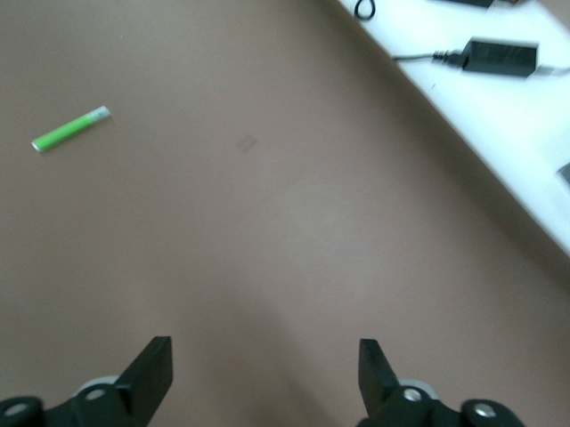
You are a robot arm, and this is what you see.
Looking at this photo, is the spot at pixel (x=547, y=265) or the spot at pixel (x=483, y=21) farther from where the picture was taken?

The spot at pixel (x=483, y=21).

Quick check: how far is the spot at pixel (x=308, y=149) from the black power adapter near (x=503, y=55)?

Straight line: 34.4cm.

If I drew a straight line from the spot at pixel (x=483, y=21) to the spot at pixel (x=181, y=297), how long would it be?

I'd say 67.3cm.

